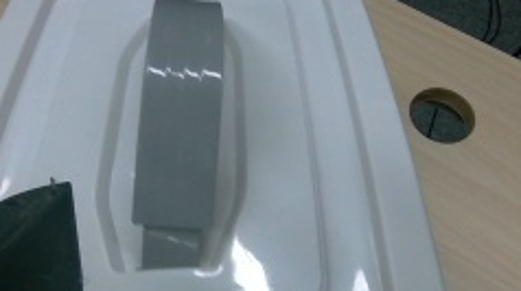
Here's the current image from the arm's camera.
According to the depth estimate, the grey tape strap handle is 159 mm from the camera.
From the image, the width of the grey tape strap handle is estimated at 25 mm.
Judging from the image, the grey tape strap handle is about 97 mm long.
